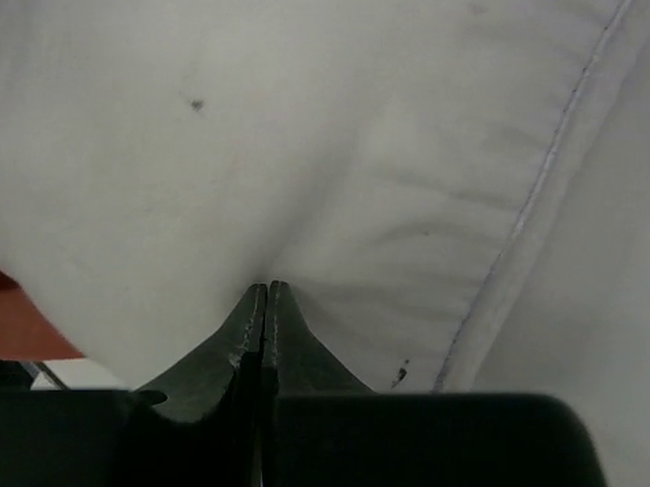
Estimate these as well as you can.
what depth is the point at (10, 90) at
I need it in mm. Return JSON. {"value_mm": 171}
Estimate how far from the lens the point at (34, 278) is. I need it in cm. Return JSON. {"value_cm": 18.2}
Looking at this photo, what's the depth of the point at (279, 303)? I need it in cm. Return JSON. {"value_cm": 12.5}
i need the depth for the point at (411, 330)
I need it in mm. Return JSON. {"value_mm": 140}
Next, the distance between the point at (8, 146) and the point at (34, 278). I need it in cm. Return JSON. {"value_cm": 4.6}
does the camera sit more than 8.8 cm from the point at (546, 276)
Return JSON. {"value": true}
